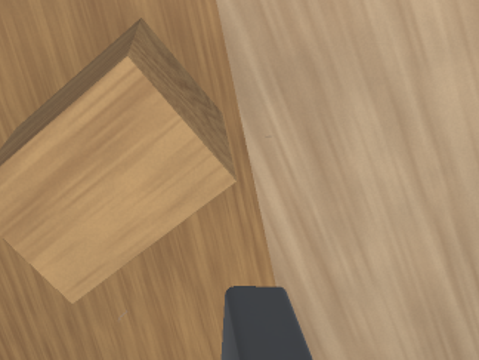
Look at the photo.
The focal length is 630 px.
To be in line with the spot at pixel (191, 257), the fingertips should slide 0.027 m to the right.
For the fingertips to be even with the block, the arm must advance 0.068 m.
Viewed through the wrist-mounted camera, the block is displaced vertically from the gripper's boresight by 0.009 m up.
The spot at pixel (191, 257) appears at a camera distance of 0.271 m.
